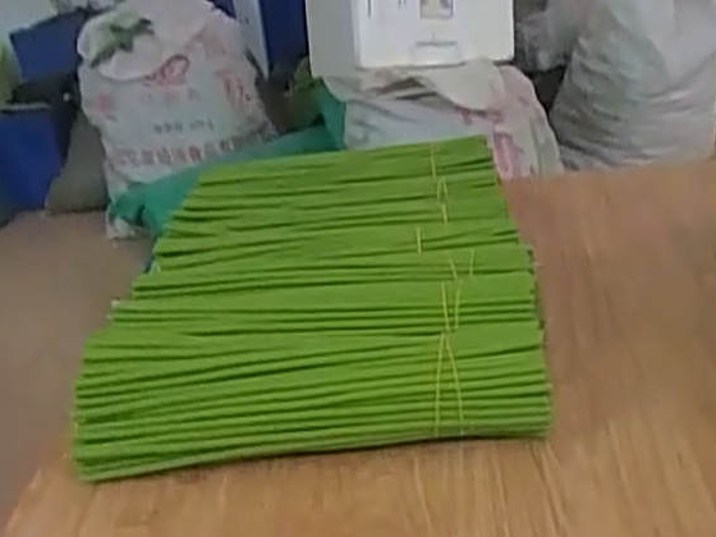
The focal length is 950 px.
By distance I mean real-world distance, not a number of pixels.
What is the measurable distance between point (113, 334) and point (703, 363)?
0.363m

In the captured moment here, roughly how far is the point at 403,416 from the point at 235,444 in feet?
0.318

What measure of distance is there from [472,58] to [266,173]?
5.179 feet

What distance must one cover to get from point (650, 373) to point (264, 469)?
24.1 centimetres

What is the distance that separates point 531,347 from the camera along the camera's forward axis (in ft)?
1.671

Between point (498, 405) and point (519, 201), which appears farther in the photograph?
point (519, 201)

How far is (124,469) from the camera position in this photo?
0.538 metres

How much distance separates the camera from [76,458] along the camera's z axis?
1.759 ft

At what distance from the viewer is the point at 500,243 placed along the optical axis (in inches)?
25.78

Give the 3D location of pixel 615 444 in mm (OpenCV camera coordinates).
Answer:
(139, 95, 511)

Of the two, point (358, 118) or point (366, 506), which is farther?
point (358, 118)

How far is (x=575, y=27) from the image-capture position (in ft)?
9.228

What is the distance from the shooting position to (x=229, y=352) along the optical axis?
55.5 centimetres

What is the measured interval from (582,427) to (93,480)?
0.914 ft

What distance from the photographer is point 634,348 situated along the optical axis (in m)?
0.615

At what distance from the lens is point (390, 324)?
0.559 meters

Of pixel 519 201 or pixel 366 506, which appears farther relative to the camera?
pixel 519 201

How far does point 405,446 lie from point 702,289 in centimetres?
30.6

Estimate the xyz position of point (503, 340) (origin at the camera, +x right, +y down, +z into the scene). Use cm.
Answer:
(8.2, 4.1, 53.5)

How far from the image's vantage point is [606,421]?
53.2 centimetres

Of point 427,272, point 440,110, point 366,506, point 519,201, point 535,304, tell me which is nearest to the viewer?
point 366,506

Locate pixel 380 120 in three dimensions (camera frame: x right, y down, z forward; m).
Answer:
(0.058, -0.385, 2.475)

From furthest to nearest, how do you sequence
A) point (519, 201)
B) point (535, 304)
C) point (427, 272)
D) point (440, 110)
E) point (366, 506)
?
point (440, 110), point (519, 201), point (427, 272), point (535, 304), point (366, 506)
